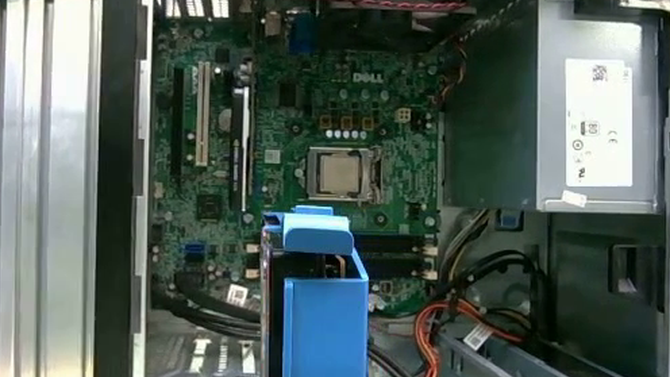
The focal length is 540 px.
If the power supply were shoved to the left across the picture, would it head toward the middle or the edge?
The middle.
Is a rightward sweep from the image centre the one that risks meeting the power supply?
Yes.
